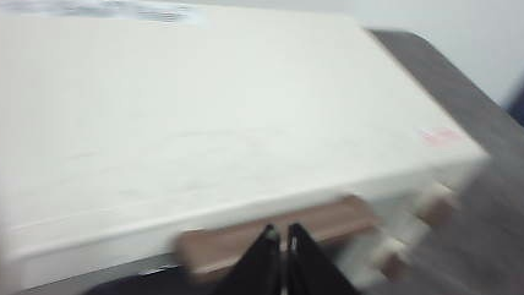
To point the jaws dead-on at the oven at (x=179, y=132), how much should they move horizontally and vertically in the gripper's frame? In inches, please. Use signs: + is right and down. [-2.5, 2.2]
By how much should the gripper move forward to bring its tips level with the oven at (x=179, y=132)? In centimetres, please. 19.4
